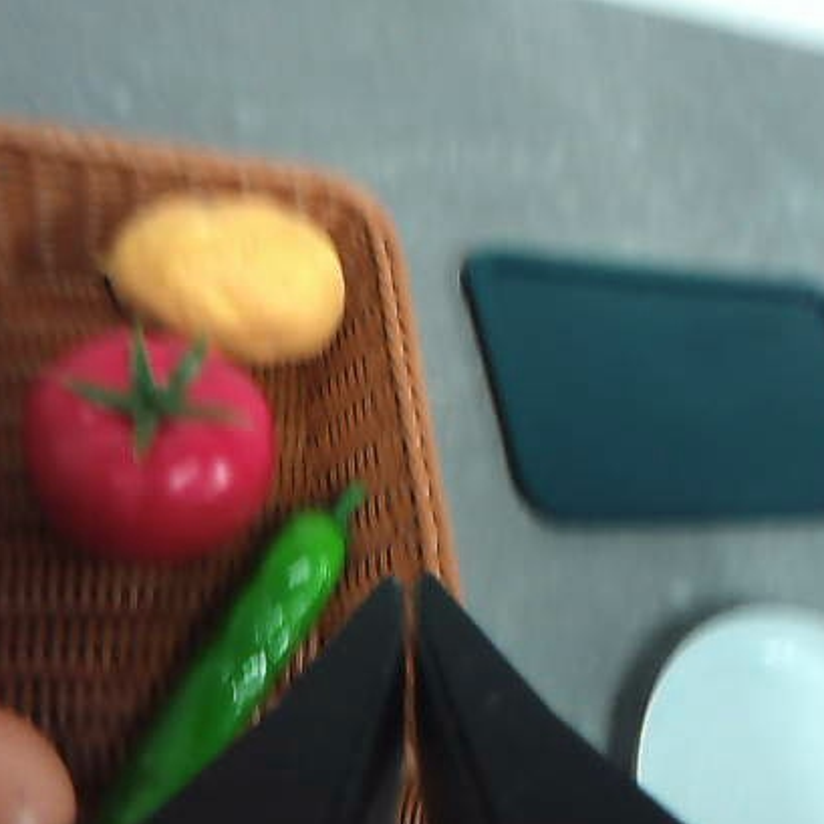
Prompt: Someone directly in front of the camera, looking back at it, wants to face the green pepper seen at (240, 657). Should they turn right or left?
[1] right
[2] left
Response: [1] right

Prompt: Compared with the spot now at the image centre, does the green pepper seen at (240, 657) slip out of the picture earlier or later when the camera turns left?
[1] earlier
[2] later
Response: [2] later

